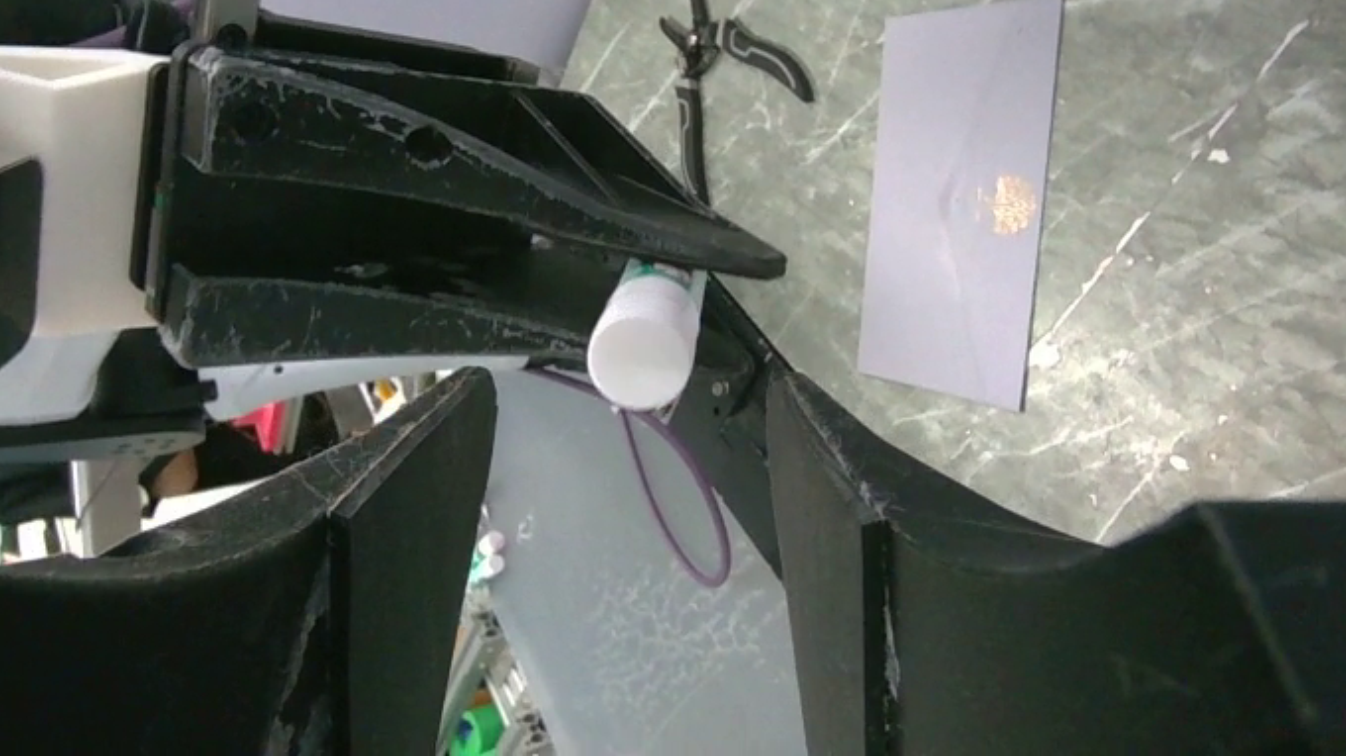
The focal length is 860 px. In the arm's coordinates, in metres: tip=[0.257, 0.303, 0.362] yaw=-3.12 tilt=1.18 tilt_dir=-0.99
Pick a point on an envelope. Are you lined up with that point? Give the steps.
Envelope: pixel (966, 103)
Going straight down, the gripper lands at: (1302, 336)
Offset right in the picture: about -0.153 m
Offset up in the picture: about 0.126 m
Picture right, in the arm's axes = (cos(yaw), sin(yaw)) = (cos(-3.12), sin(-3.12)) = (-1.000, -0.022)
Picture up, in the arm's axes = (-sin(yaw), cos(yaw)) = (0.022, -1.000)
Move = offset right * picture right + offset up * picture up = -0.153 * (-1.000, -0.022) + 0.126 * (0.022, -1.000) = (0.156, -0.123) m
Target = tip + move = (0.257, 0.303) + (0.156, -0.123) = (0.413, 0.180) m
Distance to move = sqrt(0.156^2 + (-0.123)^2) = 0.199 m
Lined up (within 0.02 m)? 0.199 >= 0.02, so no
